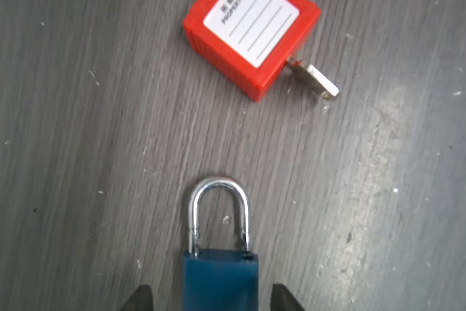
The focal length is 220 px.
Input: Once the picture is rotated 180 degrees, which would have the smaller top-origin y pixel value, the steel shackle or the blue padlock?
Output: the blue padlock
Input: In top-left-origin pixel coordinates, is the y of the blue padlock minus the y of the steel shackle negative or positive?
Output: positive
